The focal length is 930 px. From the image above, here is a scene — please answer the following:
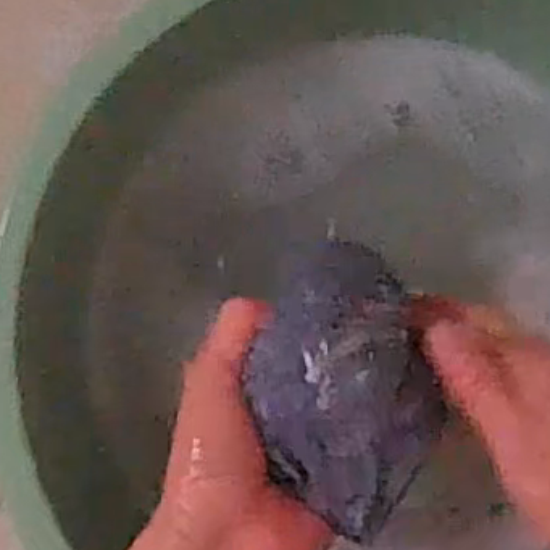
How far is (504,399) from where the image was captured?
351mm

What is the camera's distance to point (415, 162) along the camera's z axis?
46.5 cm

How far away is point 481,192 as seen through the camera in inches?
18.31

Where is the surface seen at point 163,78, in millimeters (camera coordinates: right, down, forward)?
(-52, -92, 433)

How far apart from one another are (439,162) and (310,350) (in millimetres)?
168

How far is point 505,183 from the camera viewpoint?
462mm

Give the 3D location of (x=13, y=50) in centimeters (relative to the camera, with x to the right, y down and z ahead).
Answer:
(-14.2, -12.3, 51.0)

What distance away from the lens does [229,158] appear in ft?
1.459

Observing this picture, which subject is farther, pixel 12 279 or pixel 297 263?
pixel 297 263

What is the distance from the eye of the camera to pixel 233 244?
17.76 inches

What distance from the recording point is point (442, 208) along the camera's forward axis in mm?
468

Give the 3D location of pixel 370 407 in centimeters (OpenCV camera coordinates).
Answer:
(3.6, 4.9, 35.1)

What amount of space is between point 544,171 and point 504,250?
45 mm

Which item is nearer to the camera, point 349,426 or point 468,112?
point 349,426

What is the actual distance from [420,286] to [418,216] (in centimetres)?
3.5

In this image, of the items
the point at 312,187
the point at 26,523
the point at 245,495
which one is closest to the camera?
the point at 245,495

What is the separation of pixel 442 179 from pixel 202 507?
0.214 metres

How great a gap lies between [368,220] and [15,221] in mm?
173

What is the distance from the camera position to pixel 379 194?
1.528ft

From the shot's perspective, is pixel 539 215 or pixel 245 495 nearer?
pixel 245 495

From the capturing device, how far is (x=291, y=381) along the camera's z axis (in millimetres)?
339

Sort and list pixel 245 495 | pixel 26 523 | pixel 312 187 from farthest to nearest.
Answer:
1. pixel 312 187
2. pixel 26 523
3. pixel 245 495

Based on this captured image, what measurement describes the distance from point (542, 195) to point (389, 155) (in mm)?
80
